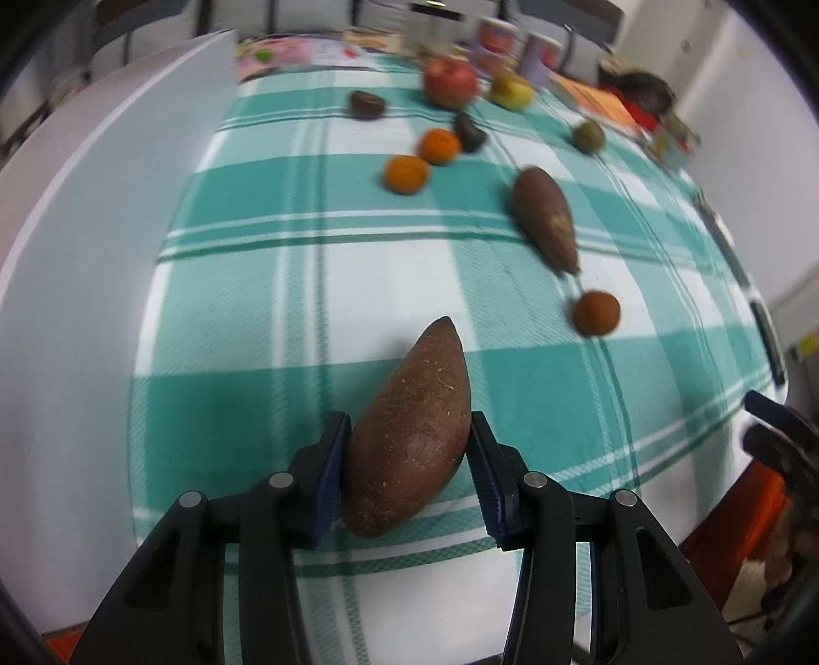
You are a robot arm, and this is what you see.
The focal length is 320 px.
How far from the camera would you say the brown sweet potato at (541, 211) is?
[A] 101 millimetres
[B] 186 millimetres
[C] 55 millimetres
[B]
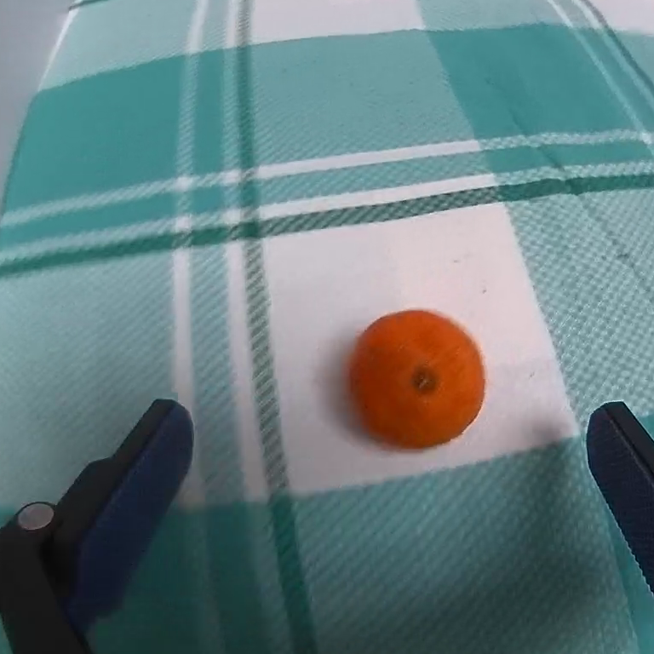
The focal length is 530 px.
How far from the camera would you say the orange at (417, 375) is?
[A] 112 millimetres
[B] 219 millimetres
[A]
